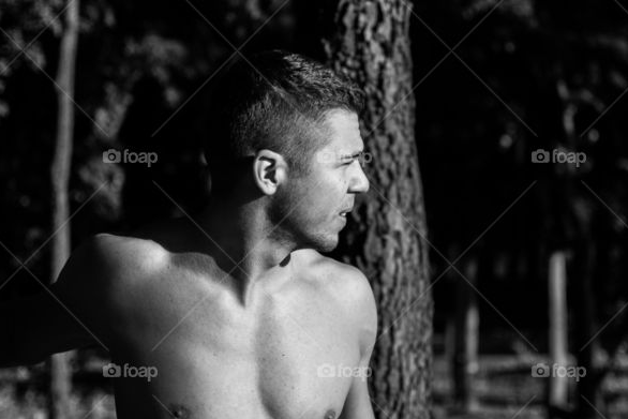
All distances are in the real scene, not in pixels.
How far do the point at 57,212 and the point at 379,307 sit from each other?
6.56 metres

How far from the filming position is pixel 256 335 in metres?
2.75

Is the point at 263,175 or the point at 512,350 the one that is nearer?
the point at 263,175

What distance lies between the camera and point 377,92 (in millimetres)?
4418

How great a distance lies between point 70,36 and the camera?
1044 cm

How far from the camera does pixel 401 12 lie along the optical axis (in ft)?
14.7

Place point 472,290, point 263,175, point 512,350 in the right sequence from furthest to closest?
point 512,350
point 472,290
point 263,175

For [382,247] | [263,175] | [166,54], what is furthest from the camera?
[166,54]

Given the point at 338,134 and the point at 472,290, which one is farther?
the point at 472,290

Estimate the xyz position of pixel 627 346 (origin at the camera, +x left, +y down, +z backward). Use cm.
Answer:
(-585, 256, -2151)

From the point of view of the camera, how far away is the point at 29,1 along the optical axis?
34.8ft

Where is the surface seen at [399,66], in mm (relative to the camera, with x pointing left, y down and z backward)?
(-332, -556, -4473)

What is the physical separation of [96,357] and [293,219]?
18.0 metres

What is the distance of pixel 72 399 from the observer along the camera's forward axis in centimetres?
1612

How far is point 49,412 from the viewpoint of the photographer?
460 inches

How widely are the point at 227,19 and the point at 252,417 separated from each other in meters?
9.99

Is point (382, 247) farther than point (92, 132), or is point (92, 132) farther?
point (92, 132)

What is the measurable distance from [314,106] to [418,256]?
6.28 ft

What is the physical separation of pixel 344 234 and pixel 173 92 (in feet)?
31.0

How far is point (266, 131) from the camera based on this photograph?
2624mm

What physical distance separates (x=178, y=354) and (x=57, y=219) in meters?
7.92

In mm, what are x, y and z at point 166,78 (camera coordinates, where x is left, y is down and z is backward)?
(1680, -1491, -13106)

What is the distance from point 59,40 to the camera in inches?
489
